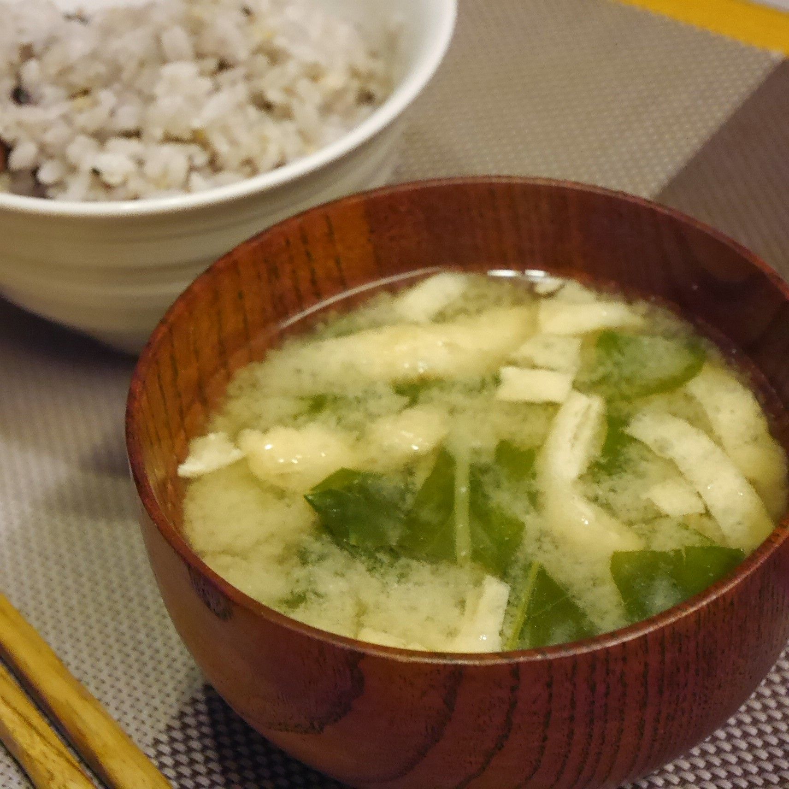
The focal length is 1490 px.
Measured from the camera, the tofu strip at 707,476 is 9.0 inches away.
Between the sliced tofu piece at 402,353 and the tofu strip at 707,476, the distance is 2.2 inches.
Weighing the surface at 106,131 against the sliced tofu piece at 402,353 for camera distance, the nearer is the sliced tofu piece at 402,353.
In camera coordinates, the green leafy vegetable at 420,520 has a depth of 8.9 inches.
In this image, the depth of the surface at 35,577 is roughly 10.8 inches.
The camera is separated from the surface at 373,557 by 8.7 inches.
